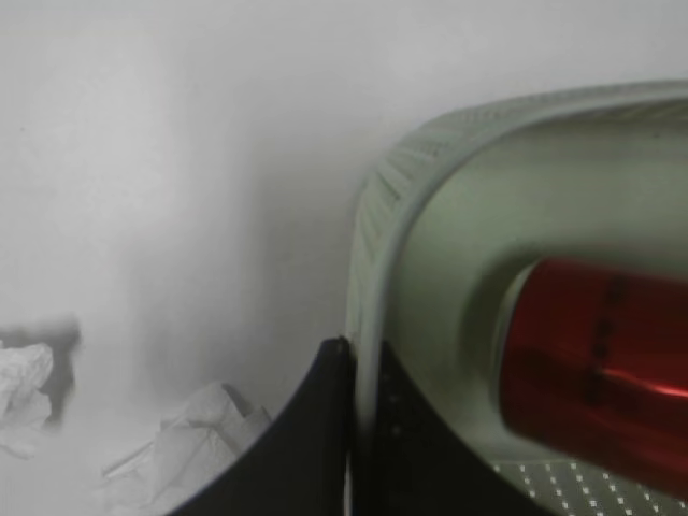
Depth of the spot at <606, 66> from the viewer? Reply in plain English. 24.2 cm from the camera.
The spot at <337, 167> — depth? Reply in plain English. The depth is 22.0 cm.
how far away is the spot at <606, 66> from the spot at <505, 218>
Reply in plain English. It comes to 11.8 cm.
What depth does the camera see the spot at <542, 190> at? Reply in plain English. Looks like 17.5 cm.
